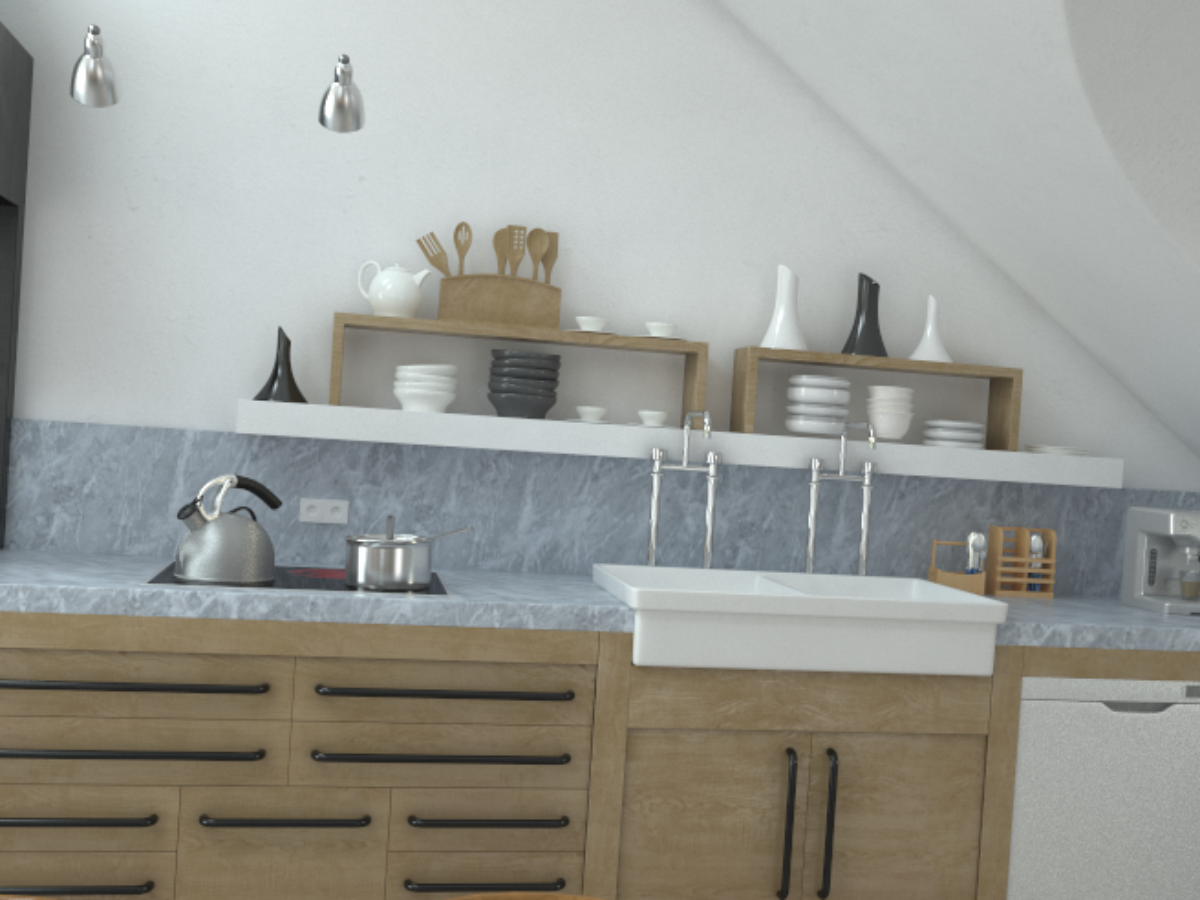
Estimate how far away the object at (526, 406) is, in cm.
483.2
